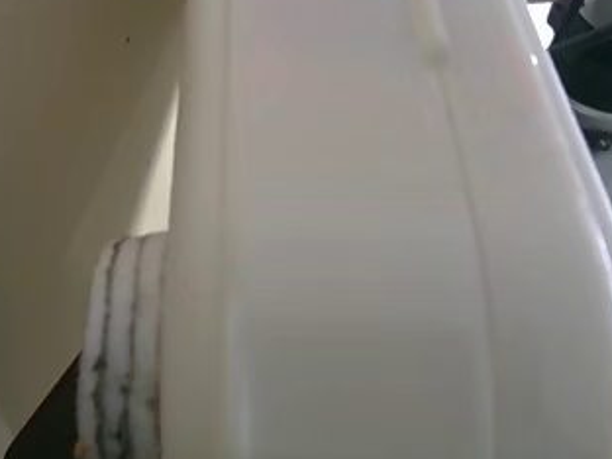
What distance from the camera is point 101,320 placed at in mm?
62

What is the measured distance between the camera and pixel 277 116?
0.059 meters

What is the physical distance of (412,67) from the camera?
62mm

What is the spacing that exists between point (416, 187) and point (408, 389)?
0.015 metres

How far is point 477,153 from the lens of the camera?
0.059 m

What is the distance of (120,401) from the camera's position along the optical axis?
6.1 centimetres

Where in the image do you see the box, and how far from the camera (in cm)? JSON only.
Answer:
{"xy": [375, 244], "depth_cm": 5.6}

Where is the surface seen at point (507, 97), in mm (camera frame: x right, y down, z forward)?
(16, -10, 62)

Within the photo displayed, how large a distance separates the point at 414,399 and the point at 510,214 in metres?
0.015

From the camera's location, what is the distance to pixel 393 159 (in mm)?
58

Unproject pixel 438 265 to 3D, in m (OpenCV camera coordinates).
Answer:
(0.009, 0.003, 0.056)

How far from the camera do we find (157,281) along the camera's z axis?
0.063 m

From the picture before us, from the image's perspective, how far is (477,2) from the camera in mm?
66

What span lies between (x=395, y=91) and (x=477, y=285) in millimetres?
16
